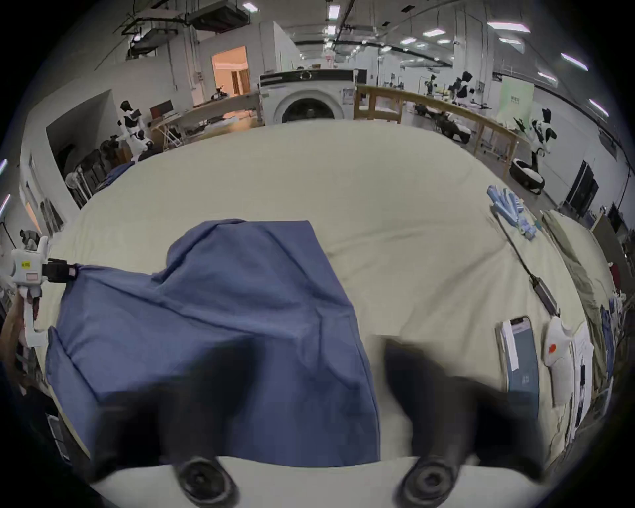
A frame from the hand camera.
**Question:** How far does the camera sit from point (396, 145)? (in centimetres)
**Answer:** 45.2 centimetres

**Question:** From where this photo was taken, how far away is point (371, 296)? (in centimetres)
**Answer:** 16.7 centimetres

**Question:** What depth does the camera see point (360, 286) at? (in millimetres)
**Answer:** 174 millimetres

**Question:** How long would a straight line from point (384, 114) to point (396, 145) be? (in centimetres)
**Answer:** 169.2 centimetres

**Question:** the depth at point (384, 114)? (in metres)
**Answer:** 1.570 metres

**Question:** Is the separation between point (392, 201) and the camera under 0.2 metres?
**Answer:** No

